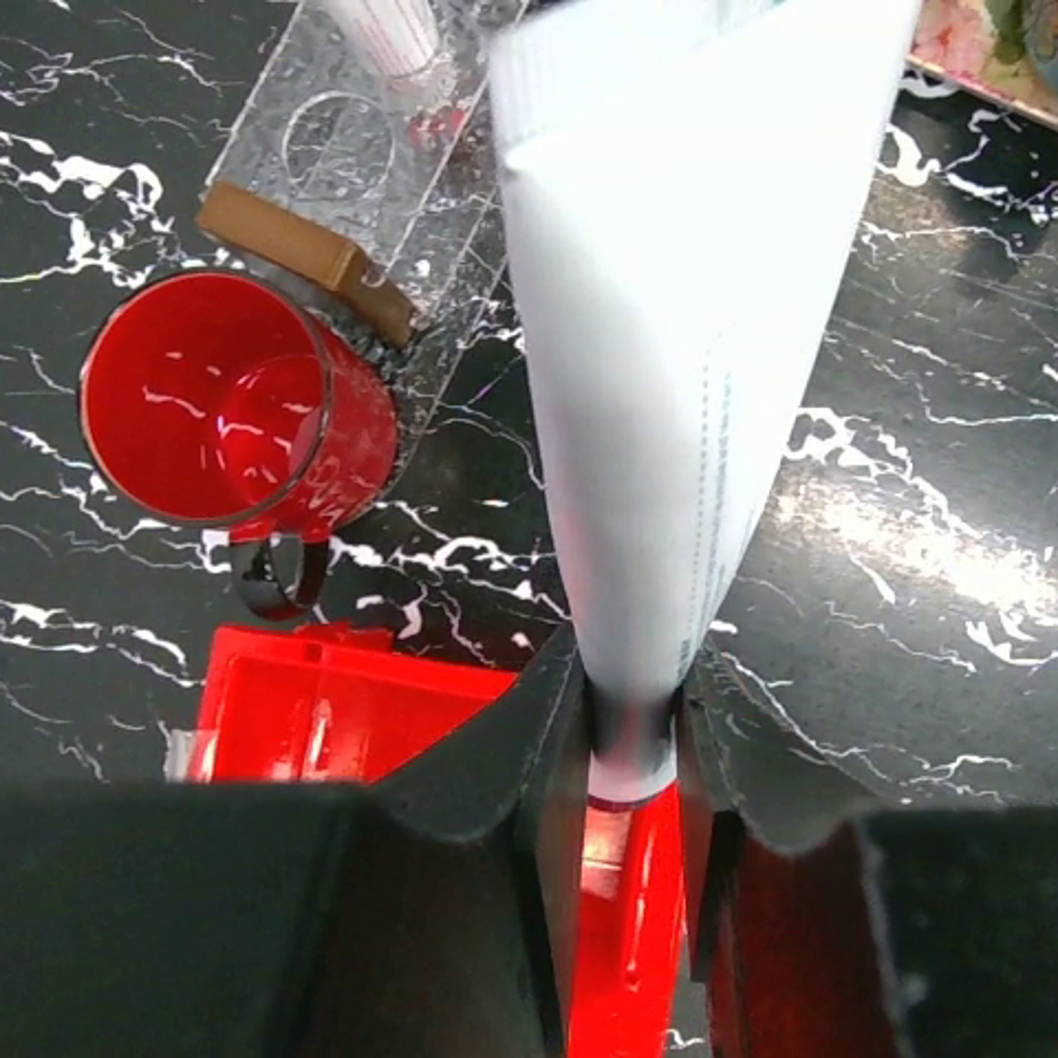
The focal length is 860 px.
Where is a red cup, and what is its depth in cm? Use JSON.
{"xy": [234, 417], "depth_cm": 36.0}
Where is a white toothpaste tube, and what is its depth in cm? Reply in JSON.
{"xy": [691, 142], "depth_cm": 5.7}
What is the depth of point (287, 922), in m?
0.03
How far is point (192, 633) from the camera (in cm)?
37.3
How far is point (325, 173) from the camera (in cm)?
30.7
